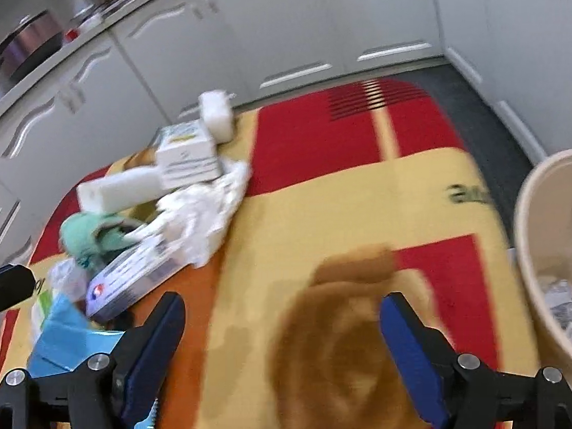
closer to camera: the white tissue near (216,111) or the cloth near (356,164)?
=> the cloth
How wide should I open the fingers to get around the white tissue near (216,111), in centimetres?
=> 3 cm
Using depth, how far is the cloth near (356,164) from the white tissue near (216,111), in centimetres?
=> 17 cm
